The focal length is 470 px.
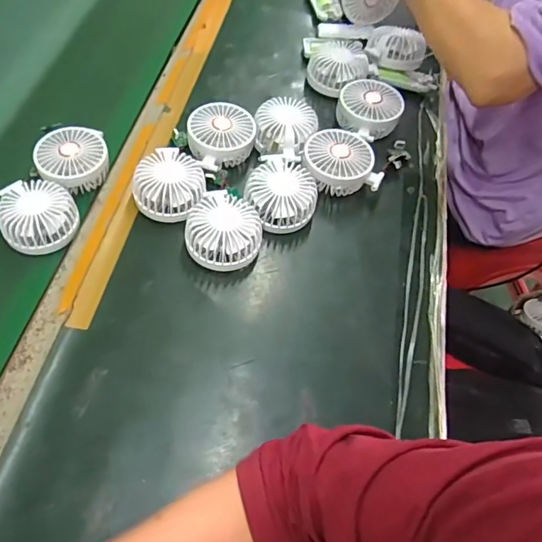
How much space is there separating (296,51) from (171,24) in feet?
0.718

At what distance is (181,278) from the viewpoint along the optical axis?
533mm

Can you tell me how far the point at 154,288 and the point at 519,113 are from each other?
58.1cm

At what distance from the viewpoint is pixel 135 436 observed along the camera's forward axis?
44.4cm

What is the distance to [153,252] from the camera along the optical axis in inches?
21.25

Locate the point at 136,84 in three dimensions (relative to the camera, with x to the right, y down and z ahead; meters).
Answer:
(-0.203, -0.278, 0.700)

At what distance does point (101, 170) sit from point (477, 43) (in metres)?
0.452

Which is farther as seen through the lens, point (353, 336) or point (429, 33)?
point (429, 33)

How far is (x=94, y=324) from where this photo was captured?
48.7 cm

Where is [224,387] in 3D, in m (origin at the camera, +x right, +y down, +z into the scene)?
(-0.049, 0.122, 0.484)

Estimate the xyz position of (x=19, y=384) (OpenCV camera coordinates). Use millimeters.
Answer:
(-250, 112, 444)

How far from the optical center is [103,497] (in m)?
0.405

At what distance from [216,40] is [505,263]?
2.263 ft

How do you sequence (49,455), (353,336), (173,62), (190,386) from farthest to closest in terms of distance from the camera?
(173,62) > (353,336) > (190,386) > (49,455)

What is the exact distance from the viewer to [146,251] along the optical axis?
0.539 m

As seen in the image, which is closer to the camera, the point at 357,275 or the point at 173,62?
the point at 357,275

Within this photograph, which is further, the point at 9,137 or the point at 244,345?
the point at 9,137

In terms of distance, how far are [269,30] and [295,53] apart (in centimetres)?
7.3

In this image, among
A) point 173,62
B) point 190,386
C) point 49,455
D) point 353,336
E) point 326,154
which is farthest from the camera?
point 173,62

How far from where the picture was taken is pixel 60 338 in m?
0.474

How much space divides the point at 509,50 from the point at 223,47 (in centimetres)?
42.3

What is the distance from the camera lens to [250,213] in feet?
1.828

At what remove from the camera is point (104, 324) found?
49.0 cm
